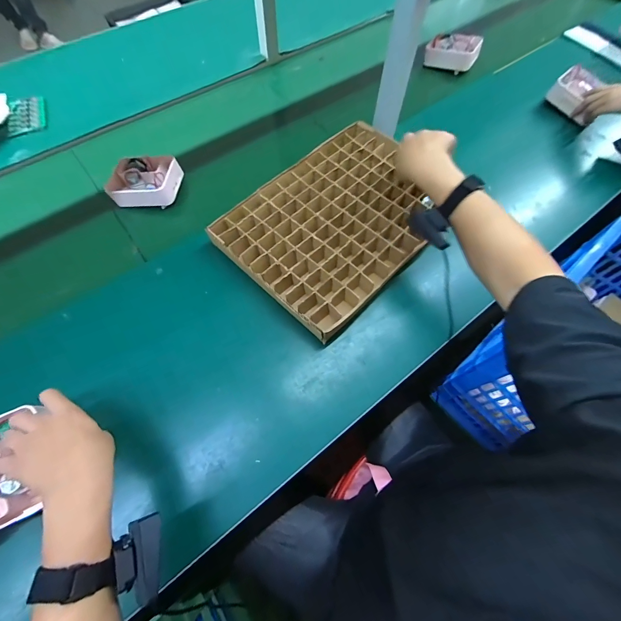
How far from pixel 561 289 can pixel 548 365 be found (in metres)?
0.109

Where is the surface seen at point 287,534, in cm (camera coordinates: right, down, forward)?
(-3.9, 37.9, 51.9)

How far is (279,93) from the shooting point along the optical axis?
90.6cm

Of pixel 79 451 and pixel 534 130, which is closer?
pixel 79 451

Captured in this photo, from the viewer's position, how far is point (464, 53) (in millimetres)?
780

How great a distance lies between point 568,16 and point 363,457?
152.8 centimetres

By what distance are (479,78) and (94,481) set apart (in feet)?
3.820

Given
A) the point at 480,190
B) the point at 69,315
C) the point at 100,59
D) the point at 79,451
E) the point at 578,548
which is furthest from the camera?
the point at 100,59

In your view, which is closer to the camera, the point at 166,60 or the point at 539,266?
the point at 539,266

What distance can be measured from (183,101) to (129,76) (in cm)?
14.0

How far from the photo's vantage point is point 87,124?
2.389 ft

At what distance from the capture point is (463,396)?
0.696 meters

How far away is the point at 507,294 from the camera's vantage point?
0.387 m

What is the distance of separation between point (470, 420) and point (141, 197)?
2.811 feet

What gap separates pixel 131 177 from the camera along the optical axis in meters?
0.609

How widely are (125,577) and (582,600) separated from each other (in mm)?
351

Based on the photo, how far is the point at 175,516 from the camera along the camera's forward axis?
1.456 feet

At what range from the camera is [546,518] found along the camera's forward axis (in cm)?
20.1

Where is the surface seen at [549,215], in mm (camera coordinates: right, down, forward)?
(477, -189, 612)

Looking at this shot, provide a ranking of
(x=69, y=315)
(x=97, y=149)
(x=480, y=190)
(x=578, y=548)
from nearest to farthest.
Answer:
(x=578, y=548)
(x=480, y=190)
(x=69, y=315)
(x=97, y=149)

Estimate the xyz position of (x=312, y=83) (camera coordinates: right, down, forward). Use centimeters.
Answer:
(0.7, -69.5, 93.7)

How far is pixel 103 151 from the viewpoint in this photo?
0.725 meters

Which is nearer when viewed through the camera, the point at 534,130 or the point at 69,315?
the point at 69,315
